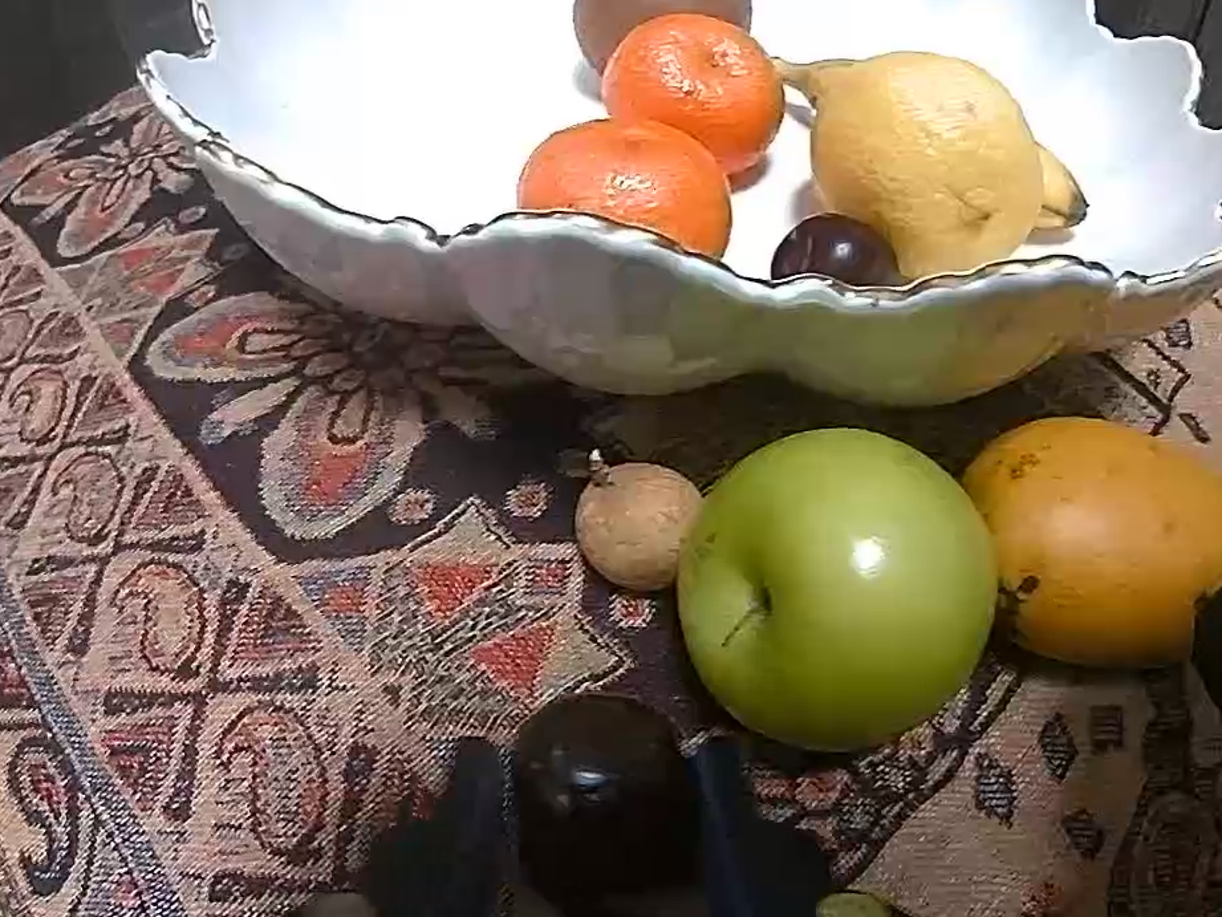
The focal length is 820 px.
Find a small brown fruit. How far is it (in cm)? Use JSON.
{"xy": [638, 530], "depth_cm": 13.3}
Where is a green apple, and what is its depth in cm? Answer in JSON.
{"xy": [837, 589], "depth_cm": 10.2}
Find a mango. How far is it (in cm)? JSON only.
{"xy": [1109, 543], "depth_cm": 11.3}
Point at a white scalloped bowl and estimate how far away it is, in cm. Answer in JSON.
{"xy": [366, 52], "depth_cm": 21.0}
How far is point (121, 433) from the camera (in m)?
0.165
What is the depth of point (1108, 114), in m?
0.183
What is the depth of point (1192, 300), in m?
0.117
